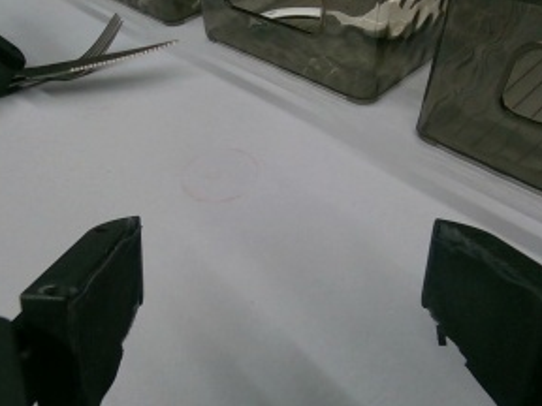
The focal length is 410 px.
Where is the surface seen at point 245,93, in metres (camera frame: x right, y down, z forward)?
(-0.016, -0.069, 0.256)

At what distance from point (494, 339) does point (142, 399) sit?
0.109 meters

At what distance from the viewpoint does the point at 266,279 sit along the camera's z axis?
163 mm

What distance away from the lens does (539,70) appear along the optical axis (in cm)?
25.2

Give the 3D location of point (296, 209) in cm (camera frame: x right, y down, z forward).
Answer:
(1.1, 0.3, 18.7)

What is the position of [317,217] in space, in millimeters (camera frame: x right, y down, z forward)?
(20, 6, 184)

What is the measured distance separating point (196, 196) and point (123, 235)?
114 mm

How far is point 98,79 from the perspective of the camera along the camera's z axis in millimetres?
279

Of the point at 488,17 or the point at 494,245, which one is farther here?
the point at 488,17

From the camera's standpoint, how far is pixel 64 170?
216 mm

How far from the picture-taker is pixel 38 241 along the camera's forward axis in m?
0.182

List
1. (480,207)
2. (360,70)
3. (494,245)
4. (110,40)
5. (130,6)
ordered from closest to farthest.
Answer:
(494,245), (480,207), (360,70), (110,40), (130,6)

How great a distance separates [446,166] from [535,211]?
0.041m

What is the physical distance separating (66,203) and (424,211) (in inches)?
6.67

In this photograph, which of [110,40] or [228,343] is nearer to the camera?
[228,343]

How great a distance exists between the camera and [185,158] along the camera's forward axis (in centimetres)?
21.6

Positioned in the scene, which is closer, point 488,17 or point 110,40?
point 488,17

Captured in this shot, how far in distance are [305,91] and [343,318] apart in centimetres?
15.1

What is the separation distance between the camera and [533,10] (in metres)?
0.152

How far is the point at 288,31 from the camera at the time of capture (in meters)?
0.246

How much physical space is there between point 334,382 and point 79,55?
11.63 inches

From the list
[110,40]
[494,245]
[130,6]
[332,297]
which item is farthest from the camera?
[130,6]

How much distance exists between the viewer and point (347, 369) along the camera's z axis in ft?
0.450
